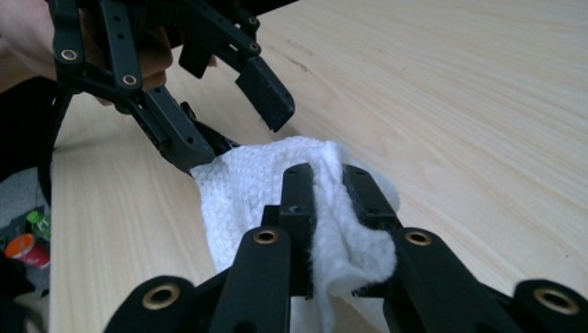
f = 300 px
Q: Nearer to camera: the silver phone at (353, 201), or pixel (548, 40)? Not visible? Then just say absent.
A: absent
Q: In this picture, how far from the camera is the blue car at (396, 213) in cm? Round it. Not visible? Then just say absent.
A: absent
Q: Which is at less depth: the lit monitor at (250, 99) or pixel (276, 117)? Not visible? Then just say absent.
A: absent
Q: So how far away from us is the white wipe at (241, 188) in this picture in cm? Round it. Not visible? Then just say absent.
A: 12cm.
